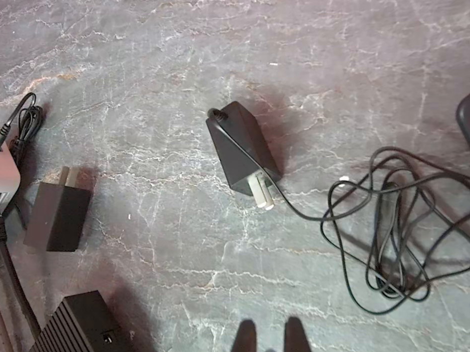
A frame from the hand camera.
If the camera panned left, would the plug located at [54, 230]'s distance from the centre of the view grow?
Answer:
no
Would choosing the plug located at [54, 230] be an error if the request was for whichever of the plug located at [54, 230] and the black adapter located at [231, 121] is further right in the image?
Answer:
yes
